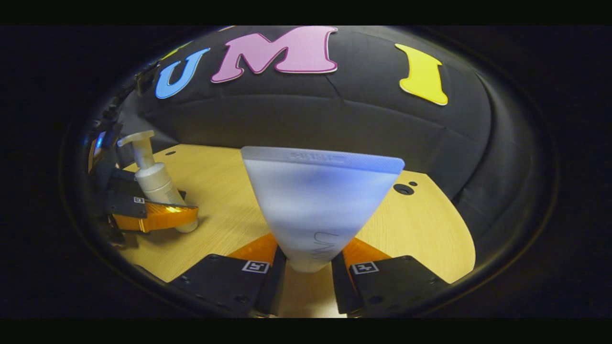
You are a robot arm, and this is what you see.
**How far do you reckon the white squeeze tube located at (318,206) is from the wooden table located at (420,229)? (in mm) Digits only.**
260

**Does the camera see the wooden table located at (420,229) at a greater distance than the white squeeze tube located at (318,206)?**
Yes.

**What depth does the camera see the spot at pixel (347,269) at? (in mm) Digits only.**
74

**How much distance separates the camera from the spot at pixel (403,140)? (in mm) Digits only.**
340

**The spot at pixel (237,222) is how far from the camera? (in mm) Digits only.**
208

**Which of these two is further from the camera: the spot at pixel (360,148), the spot at pixel (294,231)?**
spot at pixel (360,148)

**Estimate the camera's range to the spot at pixel (253,264). (in mm) Digits only.**
70

